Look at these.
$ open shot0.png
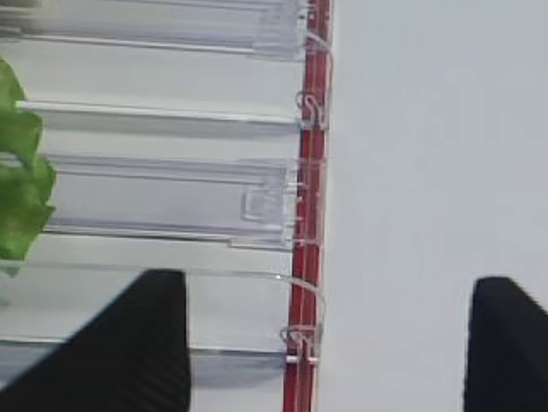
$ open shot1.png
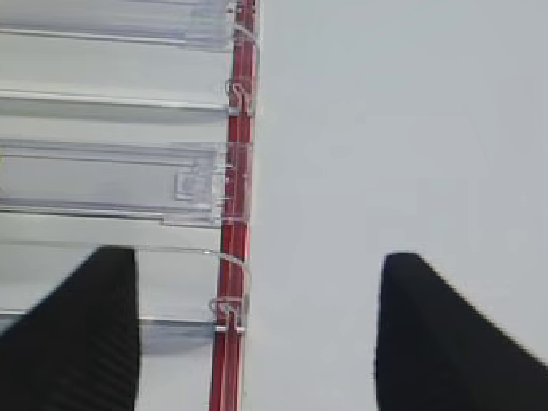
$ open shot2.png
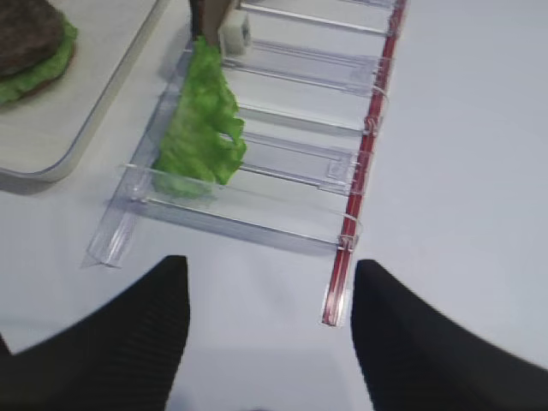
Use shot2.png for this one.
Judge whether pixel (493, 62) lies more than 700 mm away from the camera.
no
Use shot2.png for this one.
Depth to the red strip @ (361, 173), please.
338 mm
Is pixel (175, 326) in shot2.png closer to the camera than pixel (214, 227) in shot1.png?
yes
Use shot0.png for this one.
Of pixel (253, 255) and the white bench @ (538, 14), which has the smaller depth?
pixel (253, 255)
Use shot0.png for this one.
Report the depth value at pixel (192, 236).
330 mm
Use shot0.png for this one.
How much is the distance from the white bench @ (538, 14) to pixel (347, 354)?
205 mm
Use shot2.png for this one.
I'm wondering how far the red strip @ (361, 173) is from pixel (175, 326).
256 mm
